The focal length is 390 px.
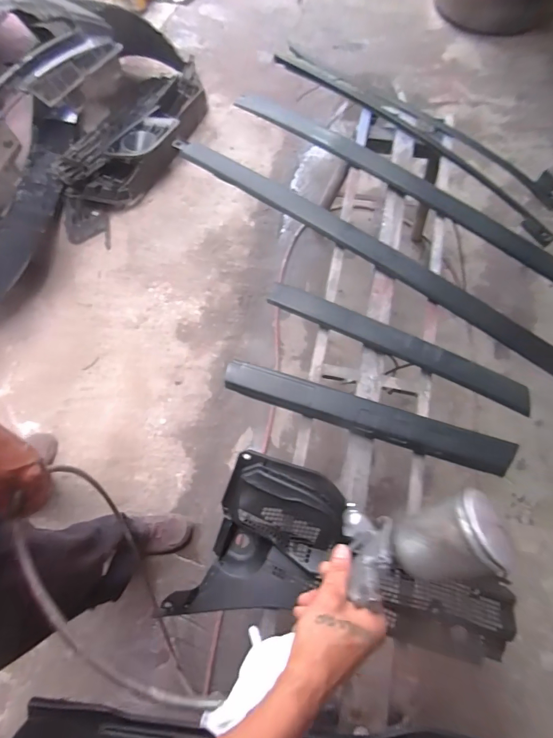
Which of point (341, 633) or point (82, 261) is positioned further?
point (82, 261)

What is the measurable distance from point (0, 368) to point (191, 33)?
5.769 feet

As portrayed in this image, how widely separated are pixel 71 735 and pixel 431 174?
144.6 cm

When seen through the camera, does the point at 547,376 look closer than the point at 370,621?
No

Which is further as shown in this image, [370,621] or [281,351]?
[281,351]

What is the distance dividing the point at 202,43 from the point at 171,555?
219.8cm

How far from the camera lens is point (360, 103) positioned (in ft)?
3.62

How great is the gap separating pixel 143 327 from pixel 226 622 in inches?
38.19

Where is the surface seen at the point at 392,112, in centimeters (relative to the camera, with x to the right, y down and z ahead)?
(32.6, -72.1, 108.7)

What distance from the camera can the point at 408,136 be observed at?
1091mm

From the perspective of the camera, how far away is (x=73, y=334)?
4.464 feet

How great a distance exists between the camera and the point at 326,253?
1490mm

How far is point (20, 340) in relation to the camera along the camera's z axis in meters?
1.28

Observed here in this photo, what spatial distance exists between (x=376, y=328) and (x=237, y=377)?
32.5 cm

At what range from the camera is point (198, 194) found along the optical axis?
1542mm

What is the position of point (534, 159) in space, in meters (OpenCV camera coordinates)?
(1.106, -0.900, 1.657)

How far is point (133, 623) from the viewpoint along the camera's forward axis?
1.07 m

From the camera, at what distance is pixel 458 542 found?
1.299 ft

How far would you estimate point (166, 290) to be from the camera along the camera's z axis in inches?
55.66

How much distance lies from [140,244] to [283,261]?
21.61 inches

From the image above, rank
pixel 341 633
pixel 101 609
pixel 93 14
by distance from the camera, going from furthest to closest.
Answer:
pixel 93 14 > pixel 101 609 > pixel 341 633

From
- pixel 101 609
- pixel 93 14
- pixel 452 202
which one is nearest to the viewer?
pixel 452 202

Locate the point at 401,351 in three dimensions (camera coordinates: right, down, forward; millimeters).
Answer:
(271, -39, 835)
